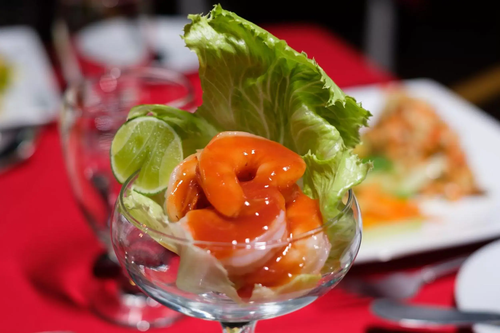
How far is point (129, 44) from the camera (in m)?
1.644
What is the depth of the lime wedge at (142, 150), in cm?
51.2
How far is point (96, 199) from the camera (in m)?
0.647
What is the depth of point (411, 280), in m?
0.639
